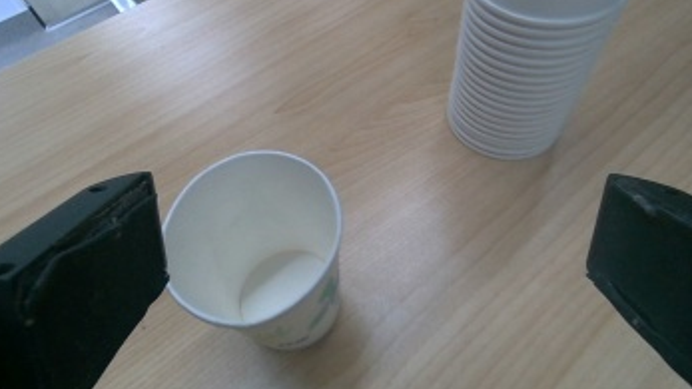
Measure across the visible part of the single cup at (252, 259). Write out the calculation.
Real span ≈ 7.6 cm
Edges: (250, 335), (255, 151)
Span in pixels = √((255 - 250)² + (335 - 151)²) = 184 px
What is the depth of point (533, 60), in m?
0.206
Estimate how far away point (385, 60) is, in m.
0.329
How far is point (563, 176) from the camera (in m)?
0.259
